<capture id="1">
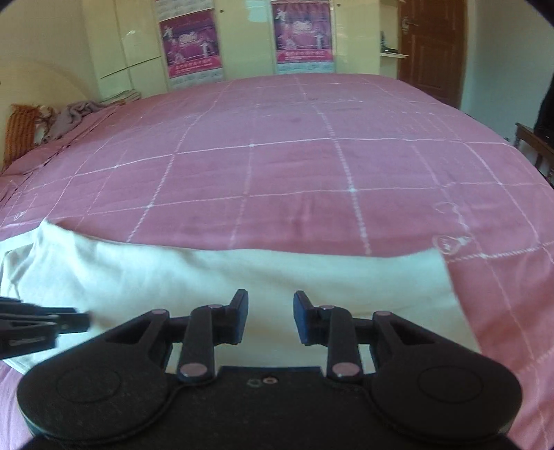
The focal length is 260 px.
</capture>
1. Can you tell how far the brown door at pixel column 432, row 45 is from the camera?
62.4 in
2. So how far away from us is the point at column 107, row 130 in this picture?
30.2 in
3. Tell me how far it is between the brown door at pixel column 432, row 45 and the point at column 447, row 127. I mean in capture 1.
87.1 in
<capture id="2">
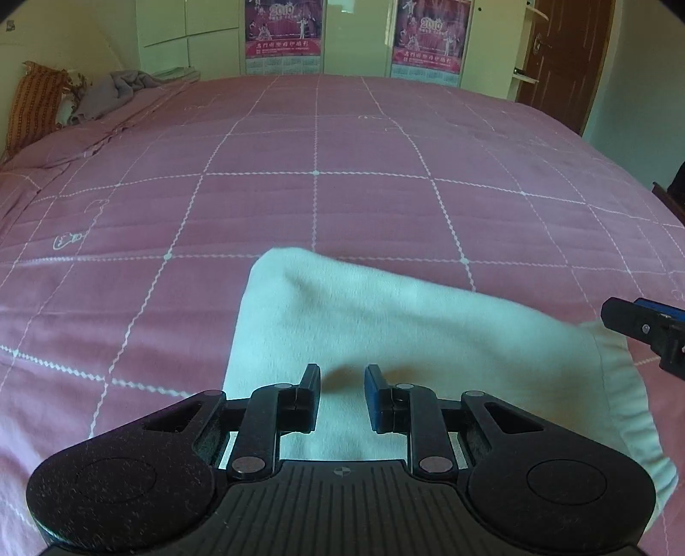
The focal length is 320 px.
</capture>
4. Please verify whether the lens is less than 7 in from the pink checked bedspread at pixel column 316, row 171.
no
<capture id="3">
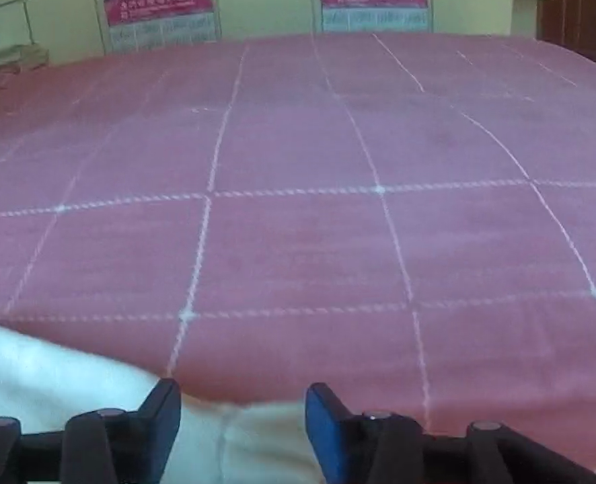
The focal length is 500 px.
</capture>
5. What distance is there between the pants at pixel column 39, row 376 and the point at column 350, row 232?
9.9 in
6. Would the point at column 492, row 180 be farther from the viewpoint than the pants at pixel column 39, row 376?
yes
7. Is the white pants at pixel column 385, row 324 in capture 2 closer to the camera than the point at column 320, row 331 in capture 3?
yes
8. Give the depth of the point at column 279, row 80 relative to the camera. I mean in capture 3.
32.1 in
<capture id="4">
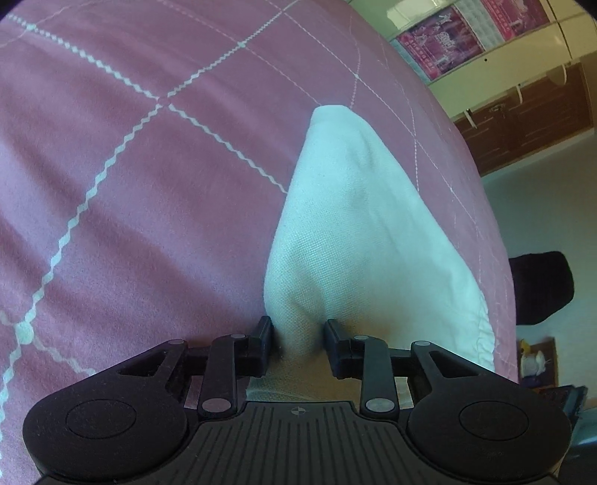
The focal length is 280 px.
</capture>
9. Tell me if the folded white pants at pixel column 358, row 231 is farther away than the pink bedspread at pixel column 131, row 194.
yes
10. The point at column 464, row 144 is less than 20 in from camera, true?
no
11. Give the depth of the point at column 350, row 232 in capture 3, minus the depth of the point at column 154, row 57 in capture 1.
-37.6 in
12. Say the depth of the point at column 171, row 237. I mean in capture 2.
12.0 in
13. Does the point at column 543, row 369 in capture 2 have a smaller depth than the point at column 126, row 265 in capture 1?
yes
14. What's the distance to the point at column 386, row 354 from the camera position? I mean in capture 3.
11.4 in
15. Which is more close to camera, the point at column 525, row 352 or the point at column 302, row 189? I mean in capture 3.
the point at column 525, row 352
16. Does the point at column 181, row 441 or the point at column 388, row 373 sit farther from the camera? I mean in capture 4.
the point at column 388, row 373
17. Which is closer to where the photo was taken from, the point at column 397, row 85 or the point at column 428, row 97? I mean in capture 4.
the point at column 397, row 85
